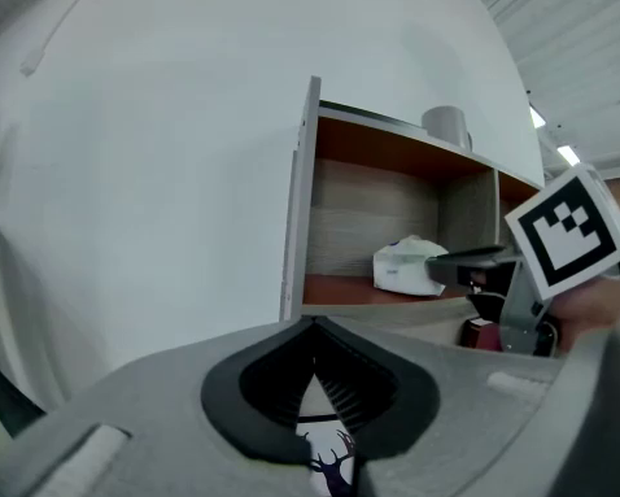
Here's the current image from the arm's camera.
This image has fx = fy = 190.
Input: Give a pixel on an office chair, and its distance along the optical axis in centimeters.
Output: I can't find the office chair in this picture.
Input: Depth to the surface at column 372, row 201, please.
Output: 33.8 centimetres
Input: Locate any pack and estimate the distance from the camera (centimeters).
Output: column 405, row 266, 24.3 centimetres
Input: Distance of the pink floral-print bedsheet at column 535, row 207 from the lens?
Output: The camera can't see the pink floral-print bedsheet from here.
